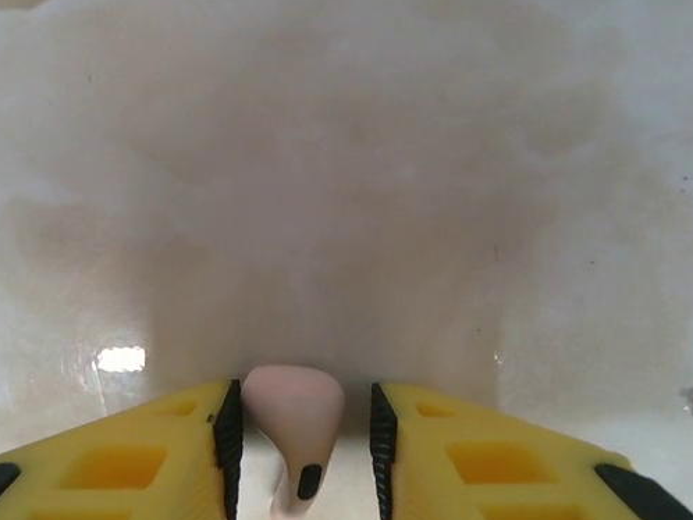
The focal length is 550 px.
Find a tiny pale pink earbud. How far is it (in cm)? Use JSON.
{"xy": [294, 412], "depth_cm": 8.7}
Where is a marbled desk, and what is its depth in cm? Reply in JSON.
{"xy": [305, 139], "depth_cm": 8.2}
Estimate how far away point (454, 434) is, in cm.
7.0
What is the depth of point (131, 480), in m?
0.07
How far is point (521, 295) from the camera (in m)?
0.09
